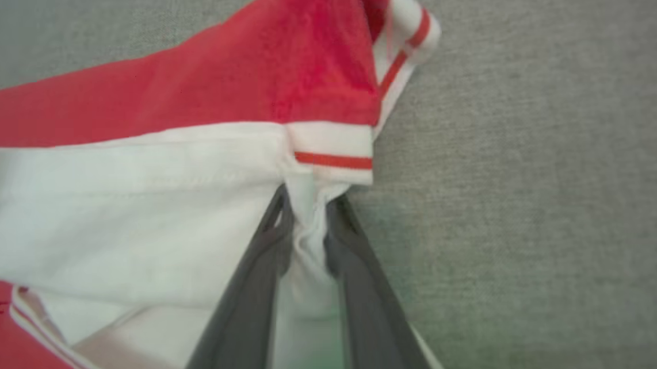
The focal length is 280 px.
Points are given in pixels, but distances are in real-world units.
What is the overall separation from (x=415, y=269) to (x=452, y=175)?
0.033 metres

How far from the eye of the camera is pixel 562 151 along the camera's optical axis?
9.1 centimetres

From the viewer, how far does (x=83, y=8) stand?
5.23 inches

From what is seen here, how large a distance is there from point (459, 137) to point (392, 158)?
0.91 inches

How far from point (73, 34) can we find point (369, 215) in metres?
0.173

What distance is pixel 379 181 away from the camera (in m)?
0.097

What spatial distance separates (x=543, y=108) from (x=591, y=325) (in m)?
0.068

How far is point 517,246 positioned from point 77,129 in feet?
0.588

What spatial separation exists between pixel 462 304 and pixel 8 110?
222mm

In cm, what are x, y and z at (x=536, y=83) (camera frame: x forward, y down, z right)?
(9.4, -3.4, 6.9)

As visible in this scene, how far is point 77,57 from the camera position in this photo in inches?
4.96

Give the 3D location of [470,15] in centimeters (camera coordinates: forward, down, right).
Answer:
(10.0, -6.1, 5.1)

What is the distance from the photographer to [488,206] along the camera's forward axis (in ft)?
0.301

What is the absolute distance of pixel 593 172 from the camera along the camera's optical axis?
0.292ft

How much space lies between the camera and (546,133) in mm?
92

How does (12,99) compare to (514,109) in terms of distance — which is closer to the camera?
(514,109)

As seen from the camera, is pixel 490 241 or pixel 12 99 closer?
pixel 490 241

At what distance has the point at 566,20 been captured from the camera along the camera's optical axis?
0.315 ft

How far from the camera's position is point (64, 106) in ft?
0.394

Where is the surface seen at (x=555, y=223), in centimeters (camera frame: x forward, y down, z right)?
(8.9, 1.2, 7.0)

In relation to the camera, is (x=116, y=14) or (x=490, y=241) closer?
(x=490, y=241)
